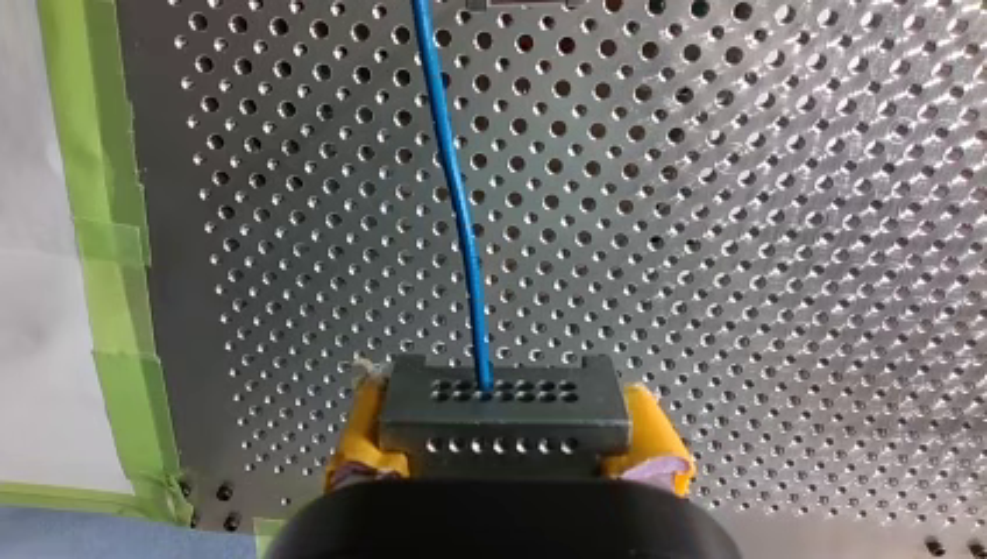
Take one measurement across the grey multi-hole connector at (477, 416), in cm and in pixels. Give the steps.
Real size: about 4.4 cm
Opposite edges: (380, 416), (627, 416)
Size in pixels = 627 - 380 = 247 px
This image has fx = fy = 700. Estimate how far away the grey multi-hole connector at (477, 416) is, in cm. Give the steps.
Distance from the camera = focal length * real size / size in pixels = 700 * 4.4 / 247 = 12.5 cm
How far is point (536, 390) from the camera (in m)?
0.13
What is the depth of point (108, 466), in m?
0.50
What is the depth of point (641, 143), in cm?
36.1
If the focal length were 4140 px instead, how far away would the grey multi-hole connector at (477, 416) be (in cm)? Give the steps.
Distance from the camera = focal length * real size / size in pixels = 4140 * 4.4 / 247 = 73.7 cm
